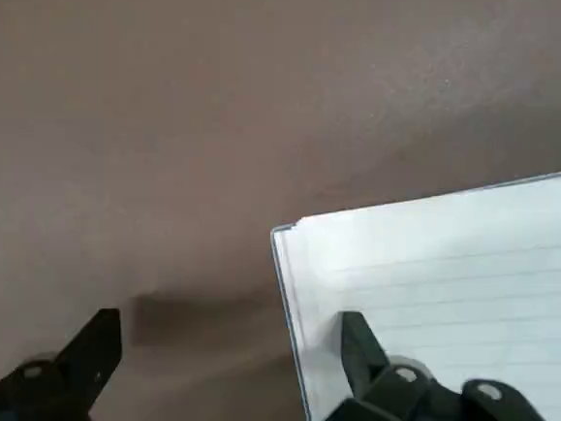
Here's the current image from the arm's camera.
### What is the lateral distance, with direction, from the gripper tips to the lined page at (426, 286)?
Right: 7.4 cm.

